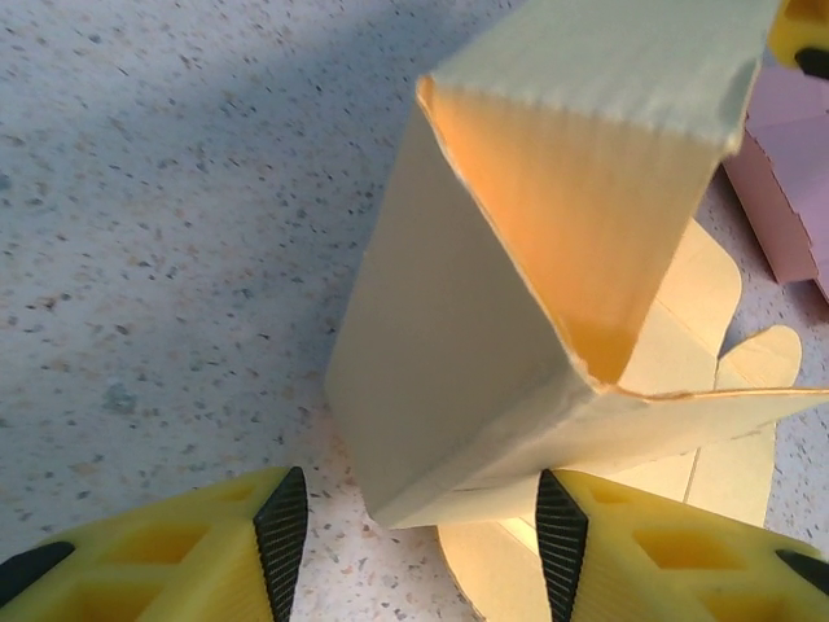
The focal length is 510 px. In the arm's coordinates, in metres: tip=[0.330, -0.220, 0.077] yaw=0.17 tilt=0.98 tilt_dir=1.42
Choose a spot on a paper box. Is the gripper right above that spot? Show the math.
Paper box: pixel (565, 141)
Spot straight below the gripper: (411, 497)
Offset right in the image: about -0.005 m (measured parallel to the ground, though from here the point appears right of the landing spot)
Offset up in the image: about 0.038 m
Image right, in the arm's axes = (cos(yaw), sin(yaw)) = (cos(0.17), sin(0.17)) = (0.986, 0.169)
Image up, in the arm's axes = (-sin(yaw), cos(yaw)) = (-0.169, 0.986)
Move = offset right * image right + offset up * image up = -0.005 * (0.986, 0.169) + 0.038 * (-0.169, 0.986) = (-0.011, 0.037) m
New position = tip + move = (0.330, -0.220) + (-0.011, 0.037) = (0.319, -0.183) m
Length of the move = sqrt((-0.011)^2 + 0.037^2) = 0.039 m
Lined up (within 0.02 m)? 0.039 >= 0.02, so no
